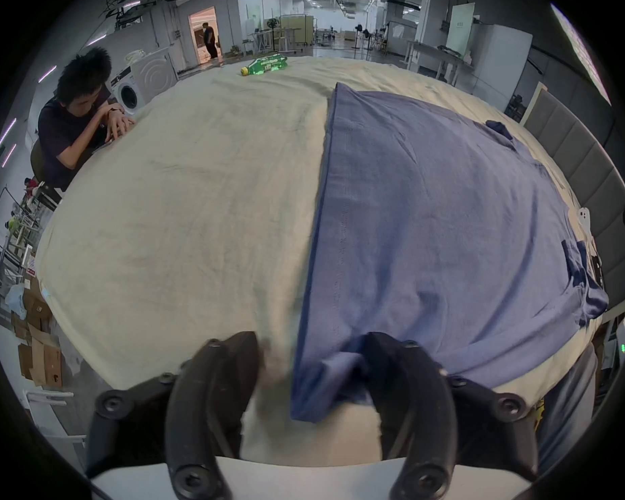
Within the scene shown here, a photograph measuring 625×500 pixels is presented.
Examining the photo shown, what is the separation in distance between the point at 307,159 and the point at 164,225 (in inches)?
6.15

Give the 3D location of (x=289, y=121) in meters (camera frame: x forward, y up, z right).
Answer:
(0.217, 0.171, -0.030)

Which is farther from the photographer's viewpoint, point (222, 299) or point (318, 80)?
point (318, 80)

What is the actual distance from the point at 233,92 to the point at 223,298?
0.435 meters

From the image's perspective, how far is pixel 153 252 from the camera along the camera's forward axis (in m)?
0.136

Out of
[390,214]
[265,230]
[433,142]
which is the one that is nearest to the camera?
[265,230]

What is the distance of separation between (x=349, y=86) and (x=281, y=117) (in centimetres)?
21.1

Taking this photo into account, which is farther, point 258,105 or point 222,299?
point 258,105

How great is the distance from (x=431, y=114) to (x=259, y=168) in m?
0.322

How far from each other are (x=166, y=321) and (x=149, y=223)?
103 mm

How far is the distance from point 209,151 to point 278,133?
0.087 metres

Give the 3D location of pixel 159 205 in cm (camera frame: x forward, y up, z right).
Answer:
(15.8, 4.7, -16.2)

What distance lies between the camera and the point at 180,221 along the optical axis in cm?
14.9

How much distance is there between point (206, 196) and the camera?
0.160 meters

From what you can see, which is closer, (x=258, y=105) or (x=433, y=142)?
(x=433, y=142)

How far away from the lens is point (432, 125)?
0.229 metres

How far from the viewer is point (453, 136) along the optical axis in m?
0.222

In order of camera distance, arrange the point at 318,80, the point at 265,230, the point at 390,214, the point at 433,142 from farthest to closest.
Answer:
1. the point at 318,80
2. the point at 433,142
3. the point at 390,214
4. the point at 265,230

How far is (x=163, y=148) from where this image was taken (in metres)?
0.211

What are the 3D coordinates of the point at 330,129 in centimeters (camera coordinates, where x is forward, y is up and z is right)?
(20.3, 14.6, 2.2)

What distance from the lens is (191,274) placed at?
0.129m

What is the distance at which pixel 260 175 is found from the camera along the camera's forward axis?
0.554 feet

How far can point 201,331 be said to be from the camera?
4.53 inches
